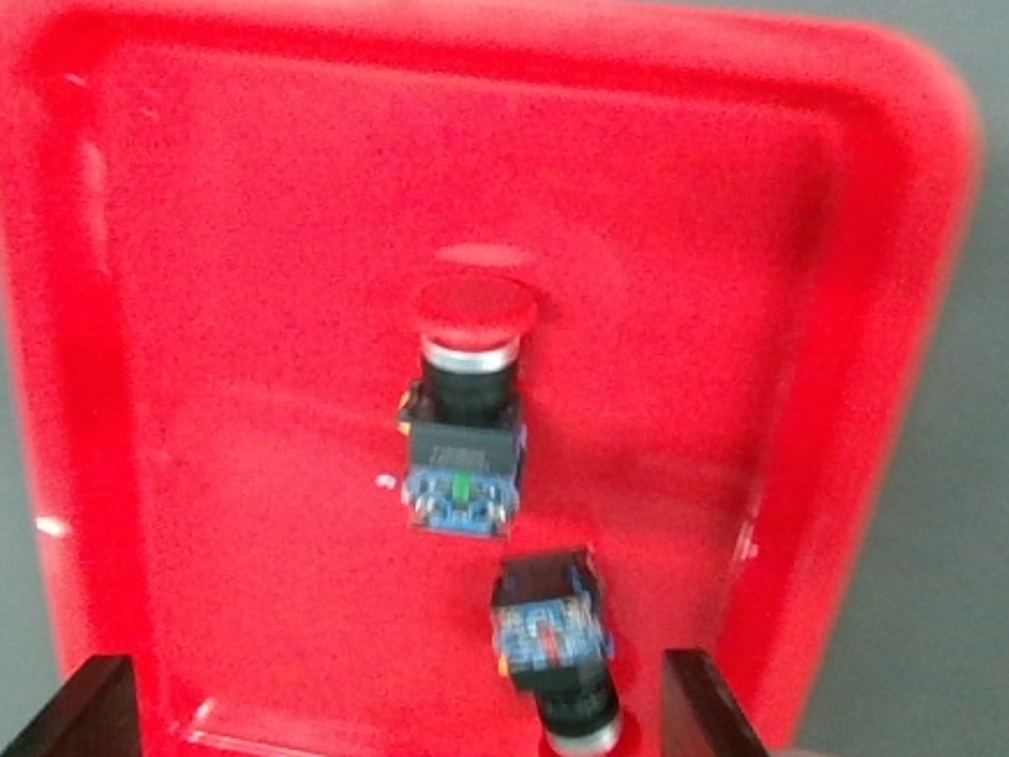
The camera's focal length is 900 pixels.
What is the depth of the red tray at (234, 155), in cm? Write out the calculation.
Physical span ≈ 26.8 cm
Edges: (19, 396), (876, 481)
Span in the image = √((876 − 19)² + (481 − 396)²) = 861 px
Distance from the camera = focal length × physical span / span in the image = 900 × 26.8 / 861 = 28.0 cm
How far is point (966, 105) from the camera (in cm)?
23.8
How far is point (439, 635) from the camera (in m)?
0.34
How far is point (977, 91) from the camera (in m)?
0.24
